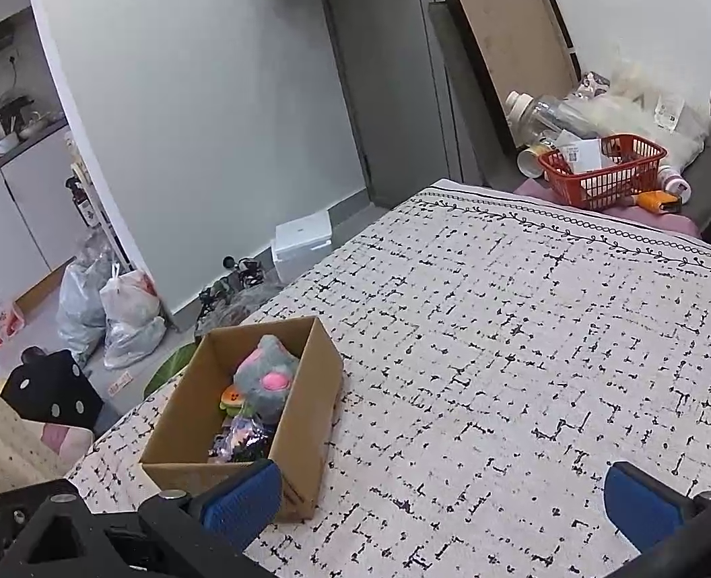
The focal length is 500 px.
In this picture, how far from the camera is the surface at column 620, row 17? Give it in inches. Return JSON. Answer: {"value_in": 35.8}
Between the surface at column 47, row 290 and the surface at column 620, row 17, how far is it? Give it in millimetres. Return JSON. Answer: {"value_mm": 2660}
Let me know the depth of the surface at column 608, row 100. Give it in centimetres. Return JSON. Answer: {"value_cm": 93.2}
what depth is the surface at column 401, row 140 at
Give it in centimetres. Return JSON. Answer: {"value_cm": 171.1}
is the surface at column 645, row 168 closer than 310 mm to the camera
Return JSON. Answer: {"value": false}
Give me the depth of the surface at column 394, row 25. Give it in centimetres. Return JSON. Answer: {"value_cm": 143.3}
